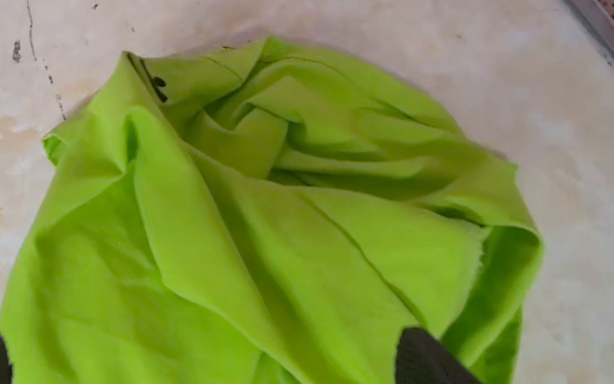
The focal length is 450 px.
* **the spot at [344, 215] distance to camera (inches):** 8
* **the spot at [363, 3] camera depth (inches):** 13
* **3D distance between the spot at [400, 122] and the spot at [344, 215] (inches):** 3
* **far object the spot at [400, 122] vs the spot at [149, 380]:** spot at [400, 122]
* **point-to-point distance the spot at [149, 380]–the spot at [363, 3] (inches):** 10
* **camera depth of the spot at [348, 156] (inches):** 10
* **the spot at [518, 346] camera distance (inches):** 10
